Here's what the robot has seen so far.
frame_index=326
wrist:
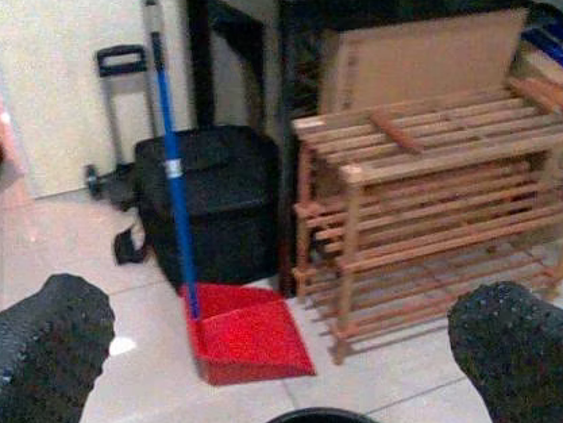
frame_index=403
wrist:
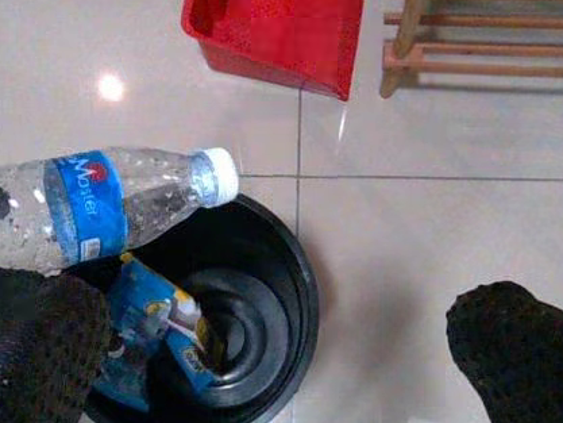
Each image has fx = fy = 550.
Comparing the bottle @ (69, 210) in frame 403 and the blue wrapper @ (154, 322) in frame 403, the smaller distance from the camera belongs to the bottle.
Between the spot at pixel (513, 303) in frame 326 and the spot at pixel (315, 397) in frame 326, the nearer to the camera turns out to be the spot at pixel (513, 303) in frame 326.
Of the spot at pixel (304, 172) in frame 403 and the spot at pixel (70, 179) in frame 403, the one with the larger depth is the spot at pixel (304, 172) in frame 403.
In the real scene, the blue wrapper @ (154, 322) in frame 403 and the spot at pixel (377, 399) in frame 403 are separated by 11.8 in, point to point.
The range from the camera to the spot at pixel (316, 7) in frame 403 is 31.6 in.
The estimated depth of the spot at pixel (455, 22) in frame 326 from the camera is 43.5 in.
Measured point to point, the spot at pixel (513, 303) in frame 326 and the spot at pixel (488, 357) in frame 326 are 0.4 in apart.
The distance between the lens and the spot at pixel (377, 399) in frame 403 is 26.0 in.
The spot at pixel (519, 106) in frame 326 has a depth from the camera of 42.7 in.
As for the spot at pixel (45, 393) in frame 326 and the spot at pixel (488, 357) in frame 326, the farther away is the spot at pixel (488, 357) in frame 326.
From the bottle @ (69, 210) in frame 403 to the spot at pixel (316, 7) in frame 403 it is 26.0 in.
